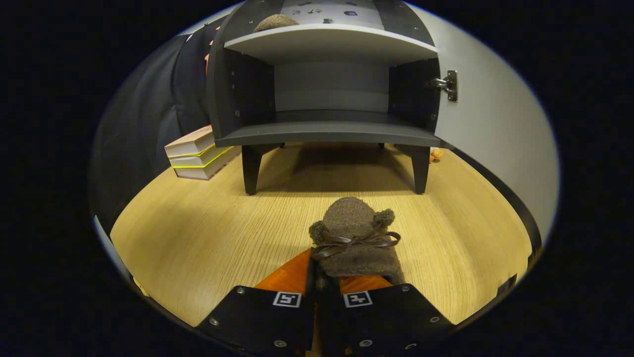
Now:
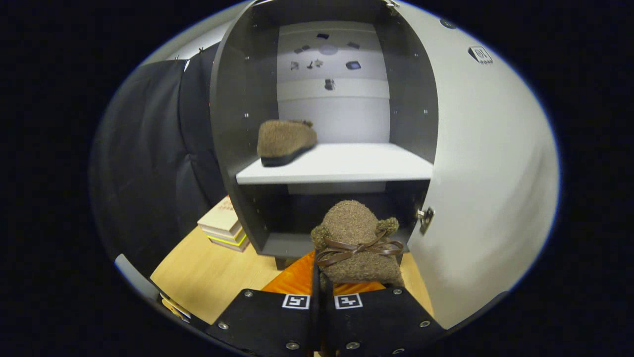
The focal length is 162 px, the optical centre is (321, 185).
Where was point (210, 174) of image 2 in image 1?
[194, 120]
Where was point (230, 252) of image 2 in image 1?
[194, 182]
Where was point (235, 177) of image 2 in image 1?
[223, 43]
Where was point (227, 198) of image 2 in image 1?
[205, 128]
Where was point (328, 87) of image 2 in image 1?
[326, 21]
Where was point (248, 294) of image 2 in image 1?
on the gripper
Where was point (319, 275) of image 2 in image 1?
on the gripper
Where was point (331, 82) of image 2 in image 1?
[330, 18]
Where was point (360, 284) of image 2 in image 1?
on the gripper
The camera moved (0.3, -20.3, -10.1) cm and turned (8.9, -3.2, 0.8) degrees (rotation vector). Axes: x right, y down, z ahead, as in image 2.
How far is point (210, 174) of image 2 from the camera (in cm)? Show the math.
Match in image 1: (194, 120)
Lens distortion: too large to triangulate
Depth ≈ 76.0 cm
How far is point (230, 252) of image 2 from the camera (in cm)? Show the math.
Match in image 1: (194, 182)
Lens distortion: too large to triangulate
Depth ≈ 41.5 cm
